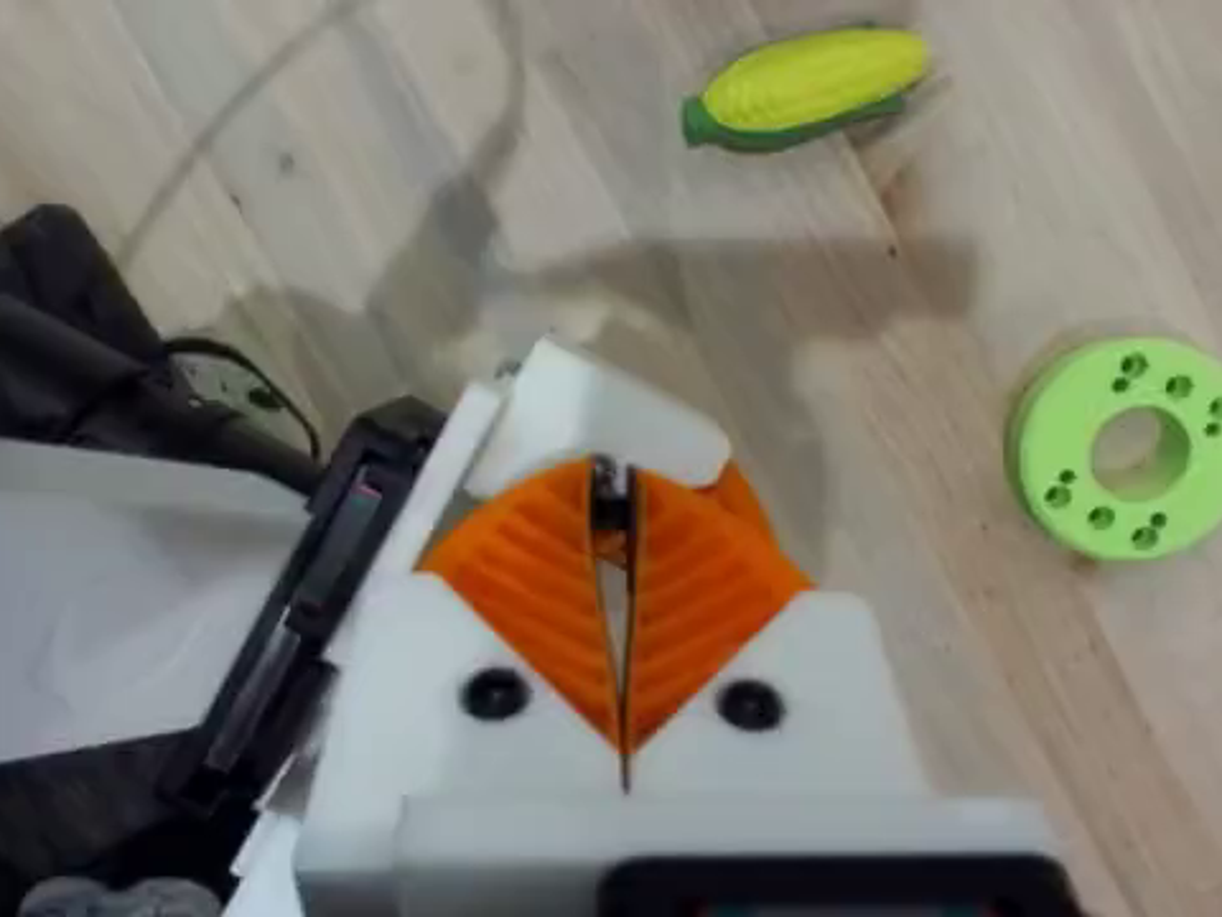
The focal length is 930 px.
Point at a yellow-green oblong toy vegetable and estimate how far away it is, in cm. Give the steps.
Position in the image: (805, 87)
Opposite edges: (683, 127), (925, 48)
Apparent span = √((925 - 683)² + (127 - 48)²) = 255 px
True span ≈ 9.4 cm
Distance from the camera = focal length × true span / apparent span = 930 × 9.4 / 255 = 34.3 cm
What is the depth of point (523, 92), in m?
0.378
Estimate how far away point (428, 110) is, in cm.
38.2
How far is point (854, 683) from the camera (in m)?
0.128
